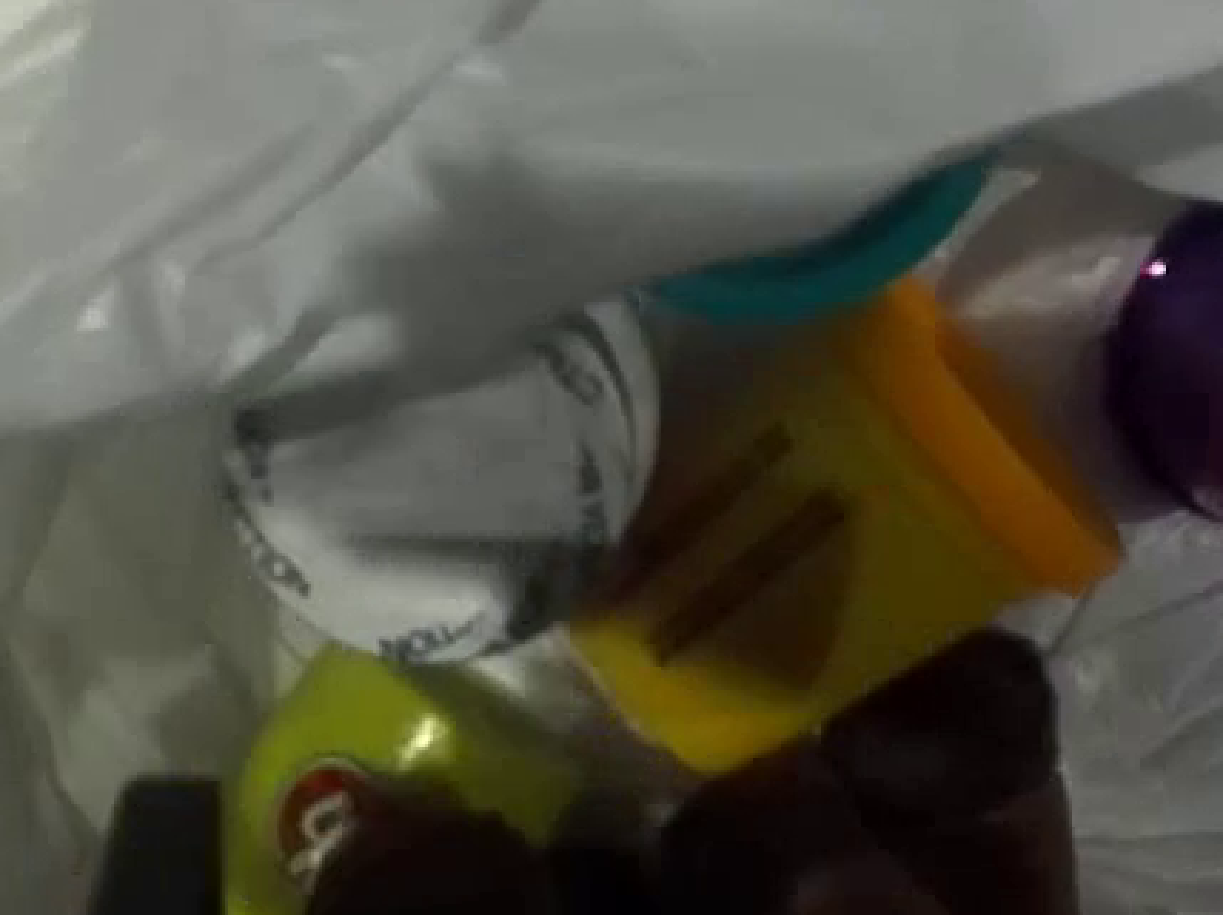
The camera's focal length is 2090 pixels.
Which side edge, right or left, could the yellow cup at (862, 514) reach with the shorter sideways trip?
A) right B) left
A
Does the right side of the frame lie nearer to the yellow cup than the left side does?
A) no B) yes
B
